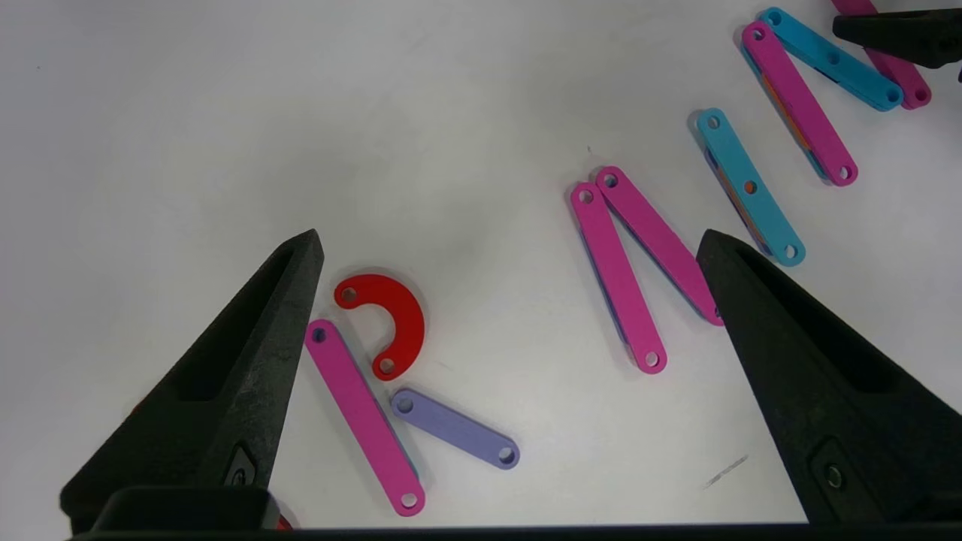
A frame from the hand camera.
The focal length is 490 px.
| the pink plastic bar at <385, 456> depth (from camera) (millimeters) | 291 |
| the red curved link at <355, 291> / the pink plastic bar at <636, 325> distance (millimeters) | 180 |
